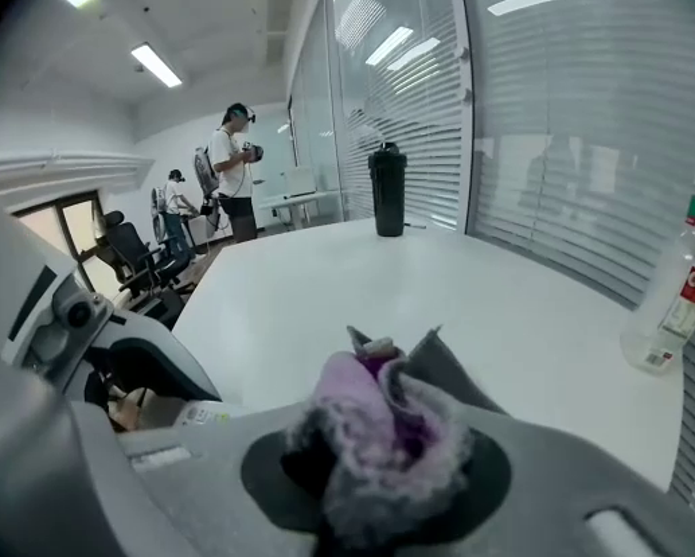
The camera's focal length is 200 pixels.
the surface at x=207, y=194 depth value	61.0 in
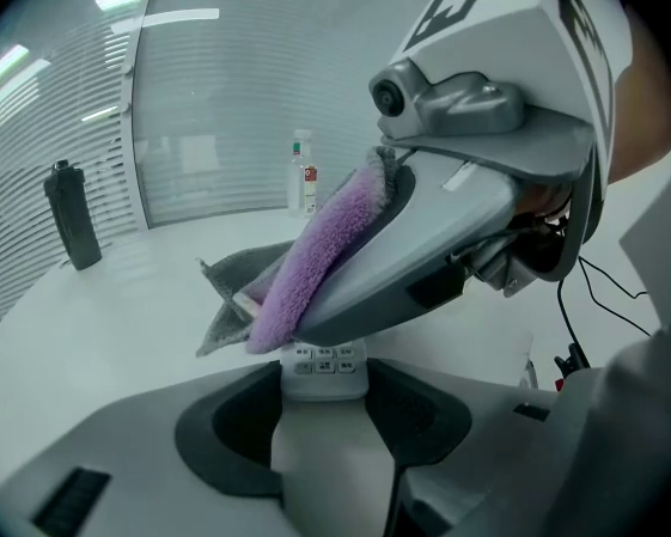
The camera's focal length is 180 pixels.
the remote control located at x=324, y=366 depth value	2.7 in
